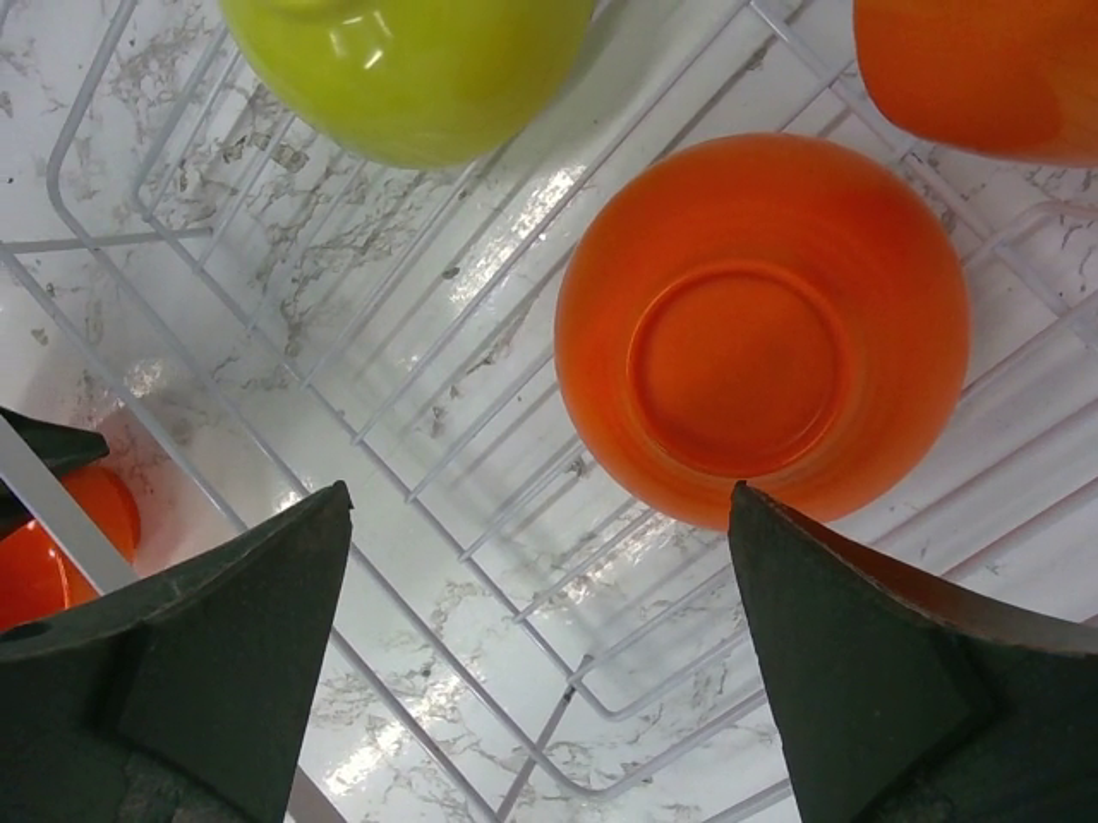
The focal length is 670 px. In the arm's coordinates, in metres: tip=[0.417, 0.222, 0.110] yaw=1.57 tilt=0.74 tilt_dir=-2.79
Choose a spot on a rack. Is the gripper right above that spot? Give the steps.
Rack: at (414, 352)
Going straight down, the gripper lands at: (619, 426)
Offset right in the image ≈ -0.080 m
Offset up in the image ≈ 0.025 m
Image right, in the arm's axes = (cos(yaw), sin(yaw)) = (cos(1.57), sin(1.57)) = (0.001, 1.000)
Image up, in the arm's axes = (-sin(yaw), cos(yaw)) = (-1.000, 0.001)
Move = offset right · image right + offset up · image up = -0.080 · (0.001, 1.000) + 0.025 · (-1.000, 0.001) = (-0.025, -0.080) m
Target = tip + move = (0.417, 0.222) + (-0.025, -0.080) = (0.392, 0.142) m
Length of the move = √((-0.025)² + (-0.080)²) = 0.084 m
Lined up (within 0.02 m)? 0.084 ≥ 0.02, so no
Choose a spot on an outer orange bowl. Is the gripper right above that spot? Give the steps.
Outer orange bowl: at (43, 583)
Going straight down, the gripper lands at: (619, 426)
Offset right in the image ≈ -0.265 m
Offset up in the image ≈ -0.085 m
Image right, in the arm's axes = (cos(yaw), sin(yaw)) = (cos(1.57), sin(1.57)) = (0.001, 1.000)
Image up, in the arm's axes = (-sin(yaw), cos(yaw)) = (-1.000, 0.001)
Move = offset right · image right + offset up · image up = -0.265 · (0.001, 1.000) + (-0.085) · (-1.000, 0.001) = (0.085, -0.265) m
Target = tip + move = (0.417, 0.222) + (0.085, -0.265) = (0.502, -0.043) m
Length of the move = √(0.085² + (-0.265)²) = 0.278 m
Lined up (within 0.02 m)? 0.278 ≥ 0.02, so no
